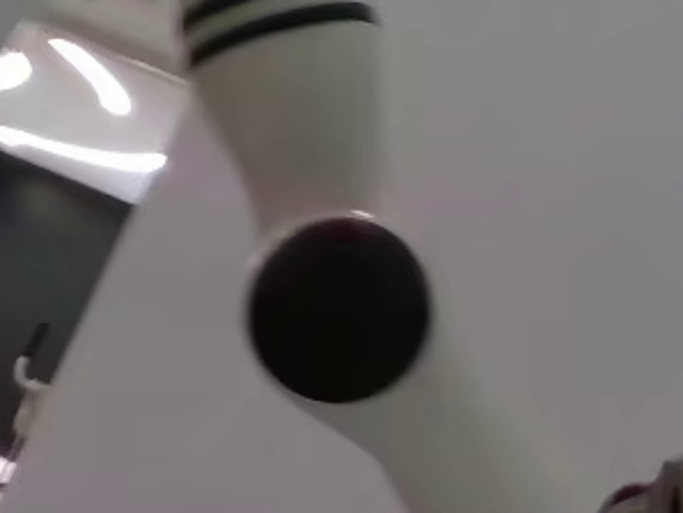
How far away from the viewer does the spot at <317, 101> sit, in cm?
45.6 cm
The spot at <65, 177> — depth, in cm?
422.3 cm
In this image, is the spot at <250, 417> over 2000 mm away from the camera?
no
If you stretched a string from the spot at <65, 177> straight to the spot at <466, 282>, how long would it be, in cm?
356.4 cm
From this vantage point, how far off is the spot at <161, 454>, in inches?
30.9 in
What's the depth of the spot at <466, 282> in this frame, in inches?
31.1 in
